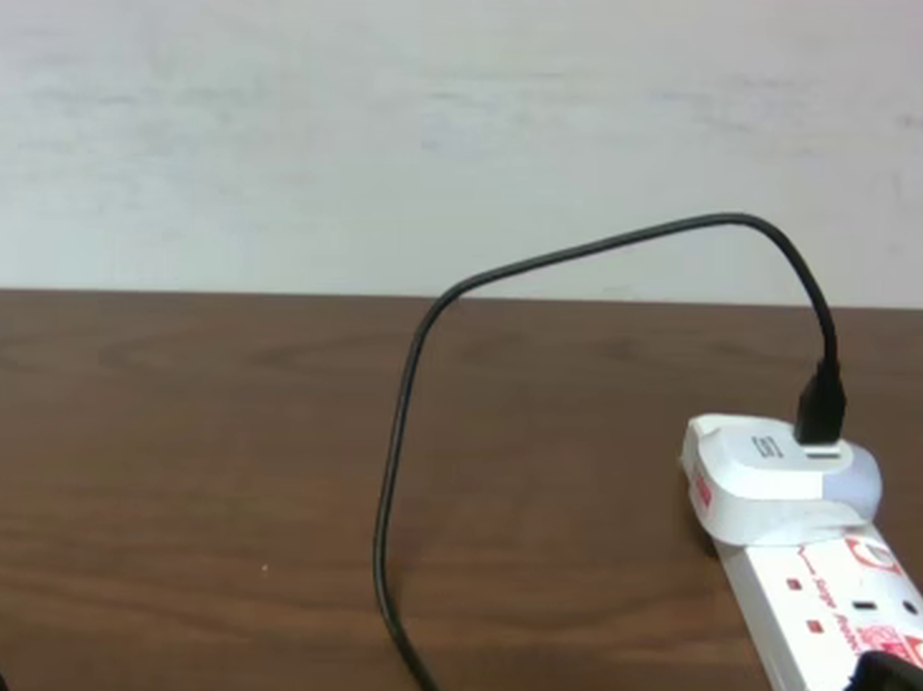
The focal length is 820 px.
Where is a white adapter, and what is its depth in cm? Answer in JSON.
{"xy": [783, 498], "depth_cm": 31.6}
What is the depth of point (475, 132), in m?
0.55
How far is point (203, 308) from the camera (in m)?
0.59
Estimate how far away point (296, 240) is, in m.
0.60
